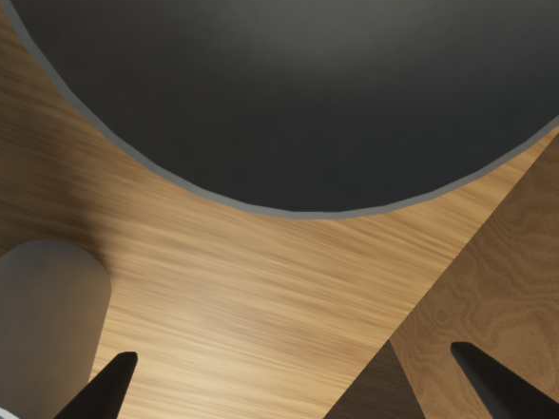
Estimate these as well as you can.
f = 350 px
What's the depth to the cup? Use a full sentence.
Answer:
The distance from the camera to the cup is 11.5 centimetres.
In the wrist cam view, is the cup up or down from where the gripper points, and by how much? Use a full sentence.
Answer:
In the wrist view, the vertical jog that puts the tool tip in line with the cup is 1.0 centimetres up.
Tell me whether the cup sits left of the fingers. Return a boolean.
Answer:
True
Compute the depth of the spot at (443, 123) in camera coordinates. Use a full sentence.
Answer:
In this image, the depth of the spot at (443, 123) is roughly 12.4 centimetres.
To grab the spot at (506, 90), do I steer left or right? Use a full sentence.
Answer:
In this image, the spot at (506, 90) sits on the gripper's right.
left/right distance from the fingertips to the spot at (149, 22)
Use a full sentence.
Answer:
The left/right displacement of the spot at (149, 22) relative to the tool tip is 4.8 centimetres left.
